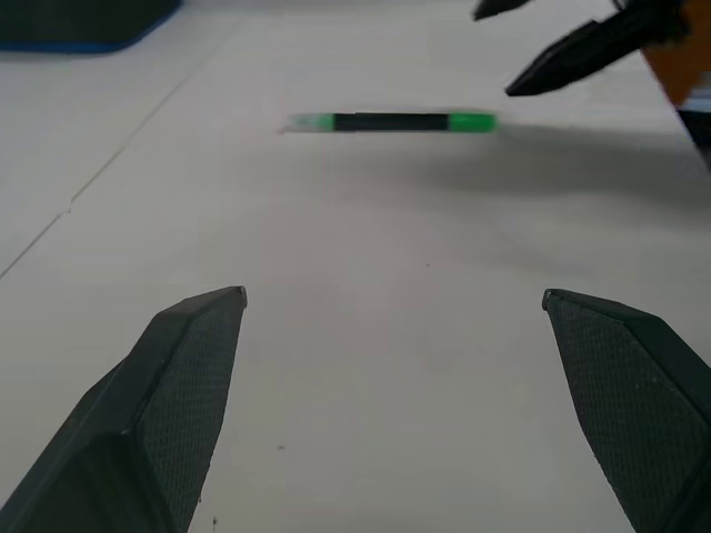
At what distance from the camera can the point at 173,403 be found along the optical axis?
2.57 inches

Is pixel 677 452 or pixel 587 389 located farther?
pixel 587 389

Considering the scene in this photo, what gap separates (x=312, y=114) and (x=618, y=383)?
321 millimetres

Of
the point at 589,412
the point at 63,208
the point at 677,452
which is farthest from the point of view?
the point at 63,208

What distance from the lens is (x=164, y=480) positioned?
62 millimetres

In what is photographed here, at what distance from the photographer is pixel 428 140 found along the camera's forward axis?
31.6cm

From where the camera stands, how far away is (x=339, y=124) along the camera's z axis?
32.8 centimetres

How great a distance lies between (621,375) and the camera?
0.073 metres

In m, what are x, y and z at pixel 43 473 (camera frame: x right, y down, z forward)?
(-0.038, 0.025, 0.052)

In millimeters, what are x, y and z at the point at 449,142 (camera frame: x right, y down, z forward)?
(66, -89, 312)

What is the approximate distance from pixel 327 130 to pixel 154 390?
29.5cm

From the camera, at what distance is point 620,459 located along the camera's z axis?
0.074 metres

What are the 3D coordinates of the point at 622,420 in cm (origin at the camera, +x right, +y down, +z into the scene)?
(4.5, 2.6, 7.3)

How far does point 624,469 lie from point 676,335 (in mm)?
24

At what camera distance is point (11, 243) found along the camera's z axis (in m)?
0.259

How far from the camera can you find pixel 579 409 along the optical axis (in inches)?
3.50

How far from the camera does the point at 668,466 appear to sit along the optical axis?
0.206 ft

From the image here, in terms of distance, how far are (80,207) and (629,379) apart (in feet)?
1.016

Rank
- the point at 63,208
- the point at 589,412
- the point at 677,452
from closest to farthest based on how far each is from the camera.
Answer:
1. the point at 677,452
2. the point at 589,412
3. the point at 63,208

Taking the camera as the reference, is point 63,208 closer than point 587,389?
No

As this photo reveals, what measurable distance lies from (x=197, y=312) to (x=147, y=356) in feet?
0.043

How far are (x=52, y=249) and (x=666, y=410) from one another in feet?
0.963
